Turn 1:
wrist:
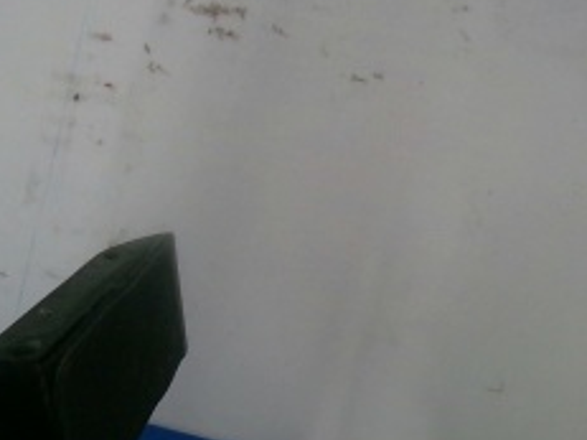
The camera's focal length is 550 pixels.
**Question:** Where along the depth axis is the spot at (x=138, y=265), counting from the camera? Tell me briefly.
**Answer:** That's 8.6 cm.

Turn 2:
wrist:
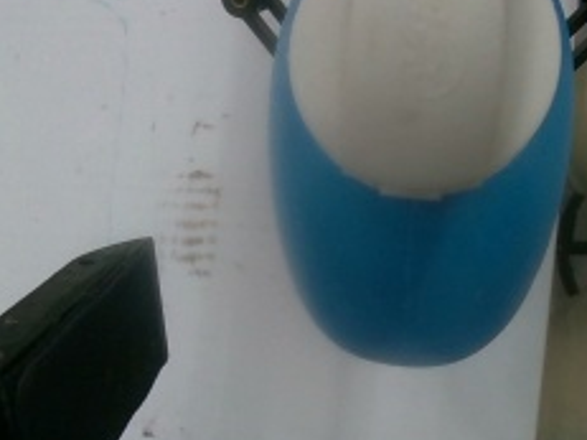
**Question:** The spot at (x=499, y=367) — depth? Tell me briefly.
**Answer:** 34.5 cm.

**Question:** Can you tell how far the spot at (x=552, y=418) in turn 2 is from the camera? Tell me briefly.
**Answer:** The camera is 46.4 cm from the spot at (x=552, y=418) in turn 2.

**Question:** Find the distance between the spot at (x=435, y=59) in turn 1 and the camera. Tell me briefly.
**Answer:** Its depth is about 26.0 cm.

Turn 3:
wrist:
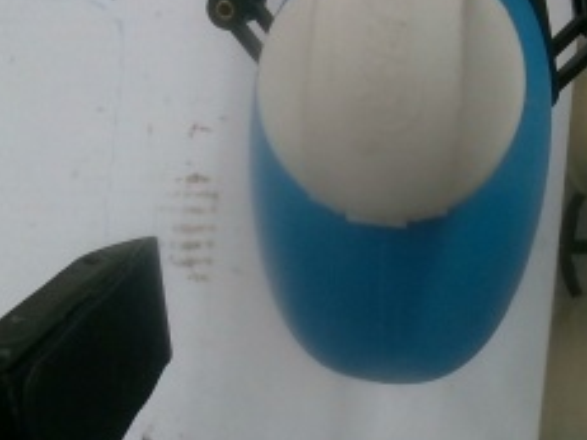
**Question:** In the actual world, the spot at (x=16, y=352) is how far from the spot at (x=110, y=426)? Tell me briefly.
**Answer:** Close to 2.4 cm.

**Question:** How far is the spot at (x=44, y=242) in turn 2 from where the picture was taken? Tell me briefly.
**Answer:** Somewhere near 41.3 cm.

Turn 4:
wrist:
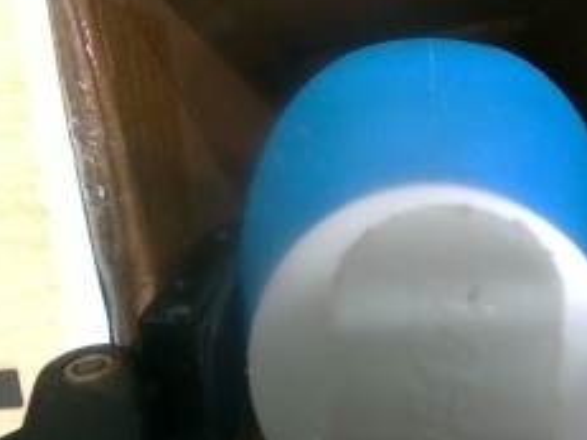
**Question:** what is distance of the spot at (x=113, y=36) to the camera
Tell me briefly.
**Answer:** 7.8 cm or so.

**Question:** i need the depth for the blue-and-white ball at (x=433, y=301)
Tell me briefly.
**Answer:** 5.7 cm or so.

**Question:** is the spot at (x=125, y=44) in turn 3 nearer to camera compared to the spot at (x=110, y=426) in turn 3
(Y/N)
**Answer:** N.

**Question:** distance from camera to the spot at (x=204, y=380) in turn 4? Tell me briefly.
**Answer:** 6.9 cm.

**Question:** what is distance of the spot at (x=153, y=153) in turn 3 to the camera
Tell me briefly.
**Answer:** 39.2 cm, roughly.

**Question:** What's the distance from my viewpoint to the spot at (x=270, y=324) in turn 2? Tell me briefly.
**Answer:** Looks like 37.7 cm.

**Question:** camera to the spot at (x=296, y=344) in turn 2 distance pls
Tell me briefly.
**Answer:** The spot at (x=296, y=344) in turn 2 sits about 37.3 cm away.

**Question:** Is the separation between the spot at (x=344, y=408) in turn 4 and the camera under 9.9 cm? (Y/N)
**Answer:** Y.

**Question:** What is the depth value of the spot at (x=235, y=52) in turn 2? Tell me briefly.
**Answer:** Roughly 38.6 cm from the viewpoint.

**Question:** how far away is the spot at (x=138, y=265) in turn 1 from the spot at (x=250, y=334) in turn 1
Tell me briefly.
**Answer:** Just about 19.3 cm.

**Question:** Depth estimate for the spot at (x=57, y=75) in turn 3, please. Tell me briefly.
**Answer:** About 40.9 cm.

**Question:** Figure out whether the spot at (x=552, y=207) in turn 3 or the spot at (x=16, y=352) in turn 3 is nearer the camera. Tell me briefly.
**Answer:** The spot at (x=16, y=352) in turn 3 is the nearer one.

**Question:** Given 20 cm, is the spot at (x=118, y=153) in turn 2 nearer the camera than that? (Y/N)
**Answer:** N.

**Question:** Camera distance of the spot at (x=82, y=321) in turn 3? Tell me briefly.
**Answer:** Maybe 7.8 cm.

